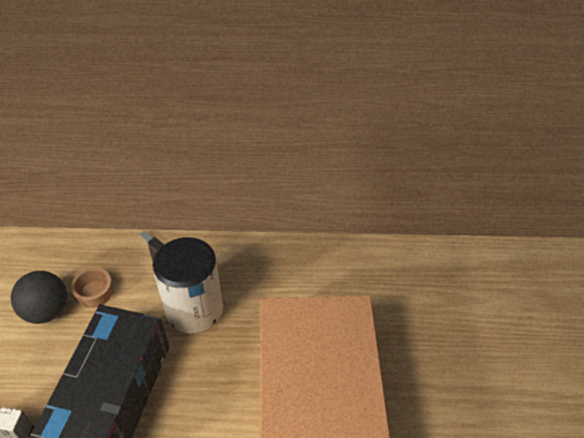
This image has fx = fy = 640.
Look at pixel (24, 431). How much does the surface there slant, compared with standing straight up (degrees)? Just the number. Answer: 0
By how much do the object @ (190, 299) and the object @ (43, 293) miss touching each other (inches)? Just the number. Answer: 5
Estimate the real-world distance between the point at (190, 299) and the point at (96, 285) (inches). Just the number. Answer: 7
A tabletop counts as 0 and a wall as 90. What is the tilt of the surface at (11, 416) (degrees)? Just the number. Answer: 0
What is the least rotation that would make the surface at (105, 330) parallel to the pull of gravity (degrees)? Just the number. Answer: 90
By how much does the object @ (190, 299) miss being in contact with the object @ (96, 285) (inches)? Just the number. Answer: 3
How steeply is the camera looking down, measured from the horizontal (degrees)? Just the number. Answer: 49
